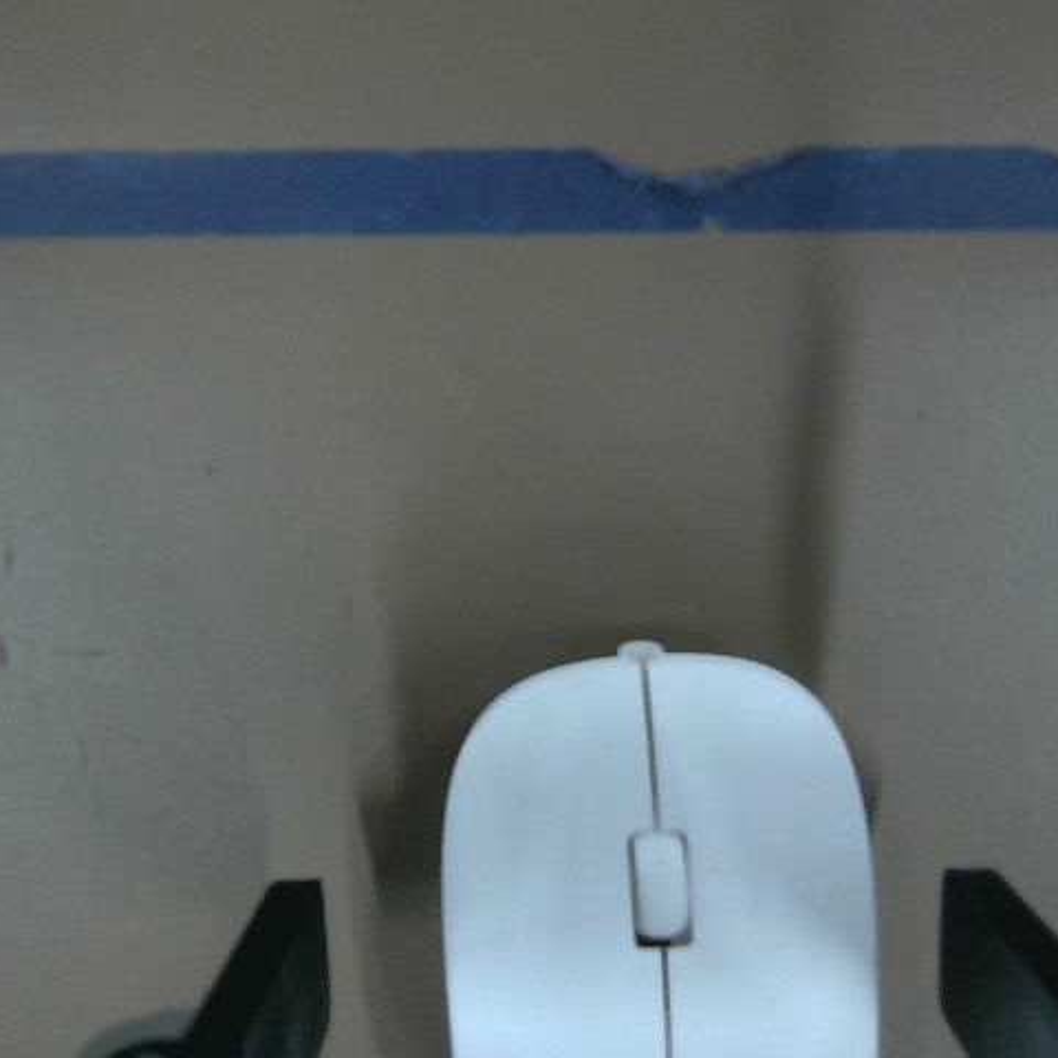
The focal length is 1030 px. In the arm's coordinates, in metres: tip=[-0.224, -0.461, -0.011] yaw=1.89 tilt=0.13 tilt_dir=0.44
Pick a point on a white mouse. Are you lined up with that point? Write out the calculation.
White mouse: pixel (657, 862)
Going straight down, the gripper lands at: (626, 898)
Error right in the image ≈ 0.002 m
Error up in the image ≈ 0.022 m
Image right, in the arm's axes = (cos(yaw), sin(yaw)) = (cos(1.89), sin(1.89)) = (-0.314, 0.949)
Image up, in the arm's axes = (-sin(yaw), cos(yaw)) = (-0.949, -0.314)
Move = error right × image right + error up × image up = 0.002 × (-0.314, 0.949) + 0.022 × (-0.949, -0.314) = (-0.022, -0.005) m
Goal = tip + move = (-0.224, -0.461) + (-0.022, -0.005) = (-0.246, -0.466) m
Length of the move = √((-0.022)² + (-0.005)²) = 0.023 m
Lined up (within 0.02 m)? 0.023 ≥ 0.02, so no
